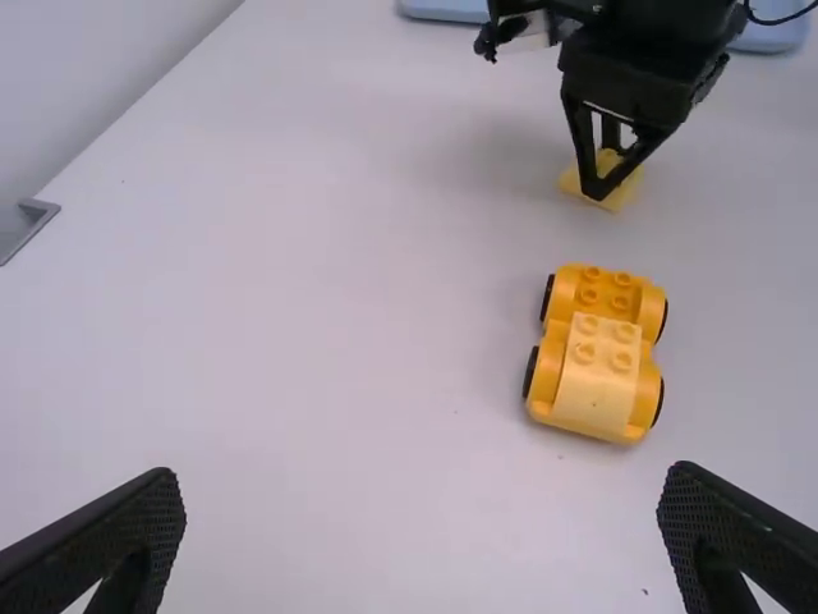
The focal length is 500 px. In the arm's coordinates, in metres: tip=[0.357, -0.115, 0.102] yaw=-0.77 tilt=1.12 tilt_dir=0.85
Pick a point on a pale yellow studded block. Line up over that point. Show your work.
Pale yellow studded block: pixel (597, 365)
Going straight down, the gripper lands at: (460, 602)
Offset right in the picture ~ 0.067 m
Offset up in the picture ~ 0.085 m
Picture right, in the arm's axes = (cos(yaw), sin(yaw)) = (cos(-0.77), sin(-0.77)) = (0.718, -0.696)
Picture up, in the arm's axes = (-sin(yaw), cos(yaw)) = (0.696, 0.718)
Move = offset right * picture right + offset up * picture up = 0.067 * (0.718, -0.696) + 0.085 * (0.696, 0.718) = (0.107, 0.014) m
Goal = tip + move = (0.357, -0.115) + (0.107, 0.014) = (0.464, -0.101) m
Length of the move = sqrt(0.107**2 + 0.014**2) = 0.108 m
Lined up before moving (within 0.02 m)? 0.108 >= 0.02, so no
